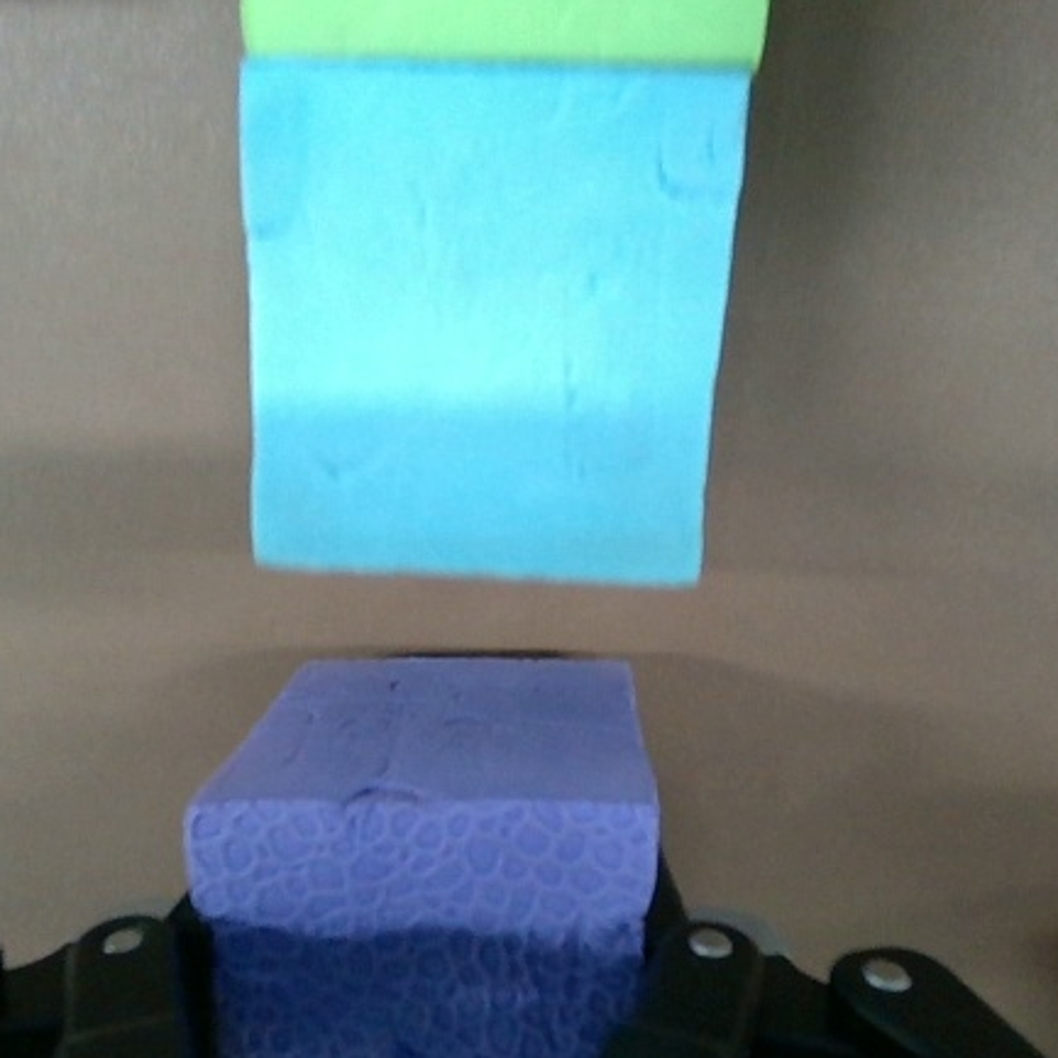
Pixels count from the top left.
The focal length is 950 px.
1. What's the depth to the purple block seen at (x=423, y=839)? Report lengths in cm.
11.6 cm
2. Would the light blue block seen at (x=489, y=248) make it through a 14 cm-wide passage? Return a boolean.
true
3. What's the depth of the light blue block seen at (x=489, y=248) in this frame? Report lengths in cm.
11.9 cm
